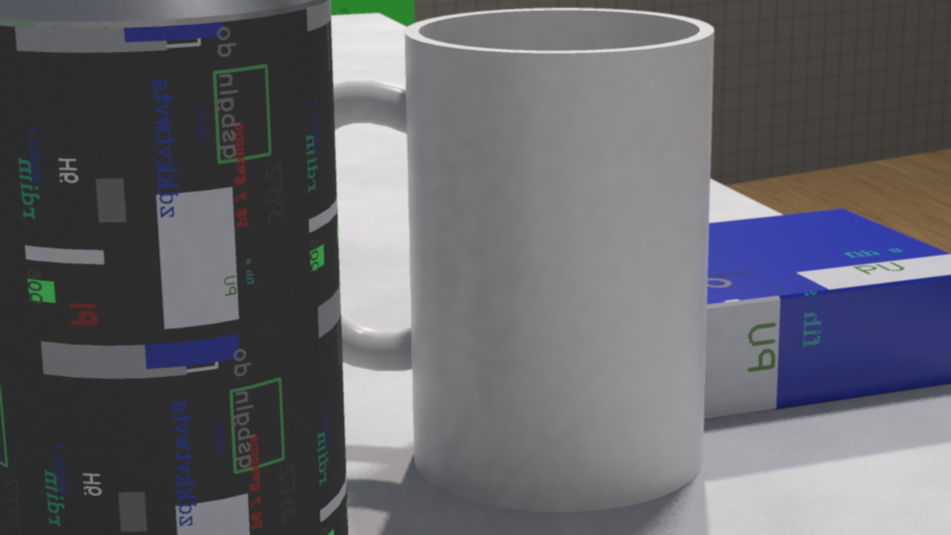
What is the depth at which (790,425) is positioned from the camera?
42.9cm

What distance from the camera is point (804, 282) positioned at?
44.1 centimetres

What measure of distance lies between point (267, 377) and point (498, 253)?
0.085 metres

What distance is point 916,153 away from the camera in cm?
480.1

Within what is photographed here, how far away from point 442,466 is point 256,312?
11.1cm

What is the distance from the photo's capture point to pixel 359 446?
0.418 m

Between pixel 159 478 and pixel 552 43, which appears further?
pixel 552 43

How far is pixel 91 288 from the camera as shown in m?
0.282

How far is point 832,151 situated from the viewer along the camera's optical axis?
4.639 meters

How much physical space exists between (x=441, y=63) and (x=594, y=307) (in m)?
0.060

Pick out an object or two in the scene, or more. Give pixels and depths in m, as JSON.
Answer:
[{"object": "mug", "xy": [551, 252], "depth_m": 0.365}]

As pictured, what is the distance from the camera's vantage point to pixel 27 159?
0.913 ft

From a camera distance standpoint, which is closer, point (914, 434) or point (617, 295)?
point (617, 295)

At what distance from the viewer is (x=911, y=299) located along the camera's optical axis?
44.3cm

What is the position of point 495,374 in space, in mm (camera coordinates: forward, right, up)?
(375, 4, -23)

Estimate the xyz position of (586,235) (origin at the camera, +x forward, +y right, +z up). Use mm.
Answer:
(364, 23, 7)

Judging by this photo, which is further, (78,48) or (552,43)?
(552,43)
